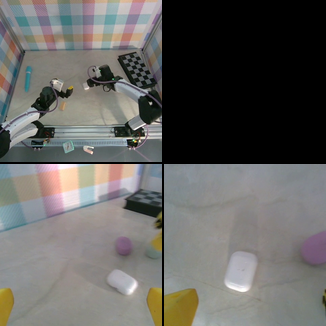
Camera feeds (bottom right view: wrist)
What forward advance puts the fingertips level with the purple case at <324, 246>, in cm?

9.3 cm

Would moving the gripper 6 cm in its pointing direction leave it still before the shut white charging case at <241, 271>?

yep

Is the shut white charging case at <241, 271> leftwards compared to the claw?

yep

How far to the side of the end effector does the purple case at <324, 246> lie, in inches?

right: 3.5 in

